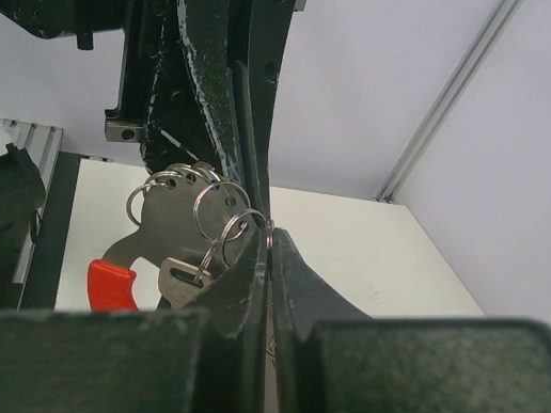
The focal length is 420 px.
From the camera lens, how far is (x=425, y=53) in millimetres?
804

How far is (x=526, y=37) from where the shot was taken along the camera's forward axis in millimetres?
726

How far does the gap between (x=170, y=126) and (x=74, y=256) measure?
16.43 inches

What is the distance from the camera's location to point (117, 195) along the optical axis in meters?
0.65

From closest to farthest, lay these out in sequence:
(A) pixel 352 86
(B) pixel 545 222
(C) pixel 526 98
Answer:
(B) pixel 545 222 < (C) pixel 526 98 < (A) pixel 352 86

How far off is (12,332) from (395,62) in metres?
0.86

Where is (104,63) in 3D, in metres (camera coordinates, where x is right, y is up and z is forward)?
(-0.280, 0.234, 0.669)

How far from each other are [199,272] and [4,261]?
0.43 m

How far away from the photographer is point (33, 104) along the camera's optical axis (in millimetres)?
686

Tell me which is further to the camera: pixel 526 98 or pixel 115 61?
pixel 526 98

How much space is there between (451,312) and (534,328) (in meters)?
0.76

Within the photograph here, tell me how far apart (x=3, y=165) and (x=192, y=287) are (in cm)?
35.0

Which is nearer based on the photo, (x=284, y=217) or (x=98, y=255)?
(x=98, y=255)

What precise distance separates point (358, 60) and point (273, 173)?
0.29 m

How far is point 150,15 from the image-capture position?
0.17 metres

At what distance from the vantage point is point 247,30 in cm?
17.3

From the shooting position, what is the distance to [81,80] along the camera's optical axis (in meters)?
0.68

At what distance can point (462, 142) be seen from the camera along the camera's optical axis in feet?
2.73

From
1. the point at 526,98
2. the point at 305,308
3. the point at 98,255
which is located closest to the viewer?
the point at 305,308

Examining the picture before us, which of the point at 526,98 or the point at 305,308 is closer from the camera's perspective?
the point at 305,308

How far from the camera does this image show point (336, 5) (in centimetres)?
70.4

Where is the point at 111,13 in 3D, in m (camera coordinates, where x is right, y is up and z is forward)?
(-0.076, 0.090, 0.190)

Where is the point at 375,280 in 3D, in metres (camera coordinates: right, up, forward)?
(0.171, -0.126, 0.719)
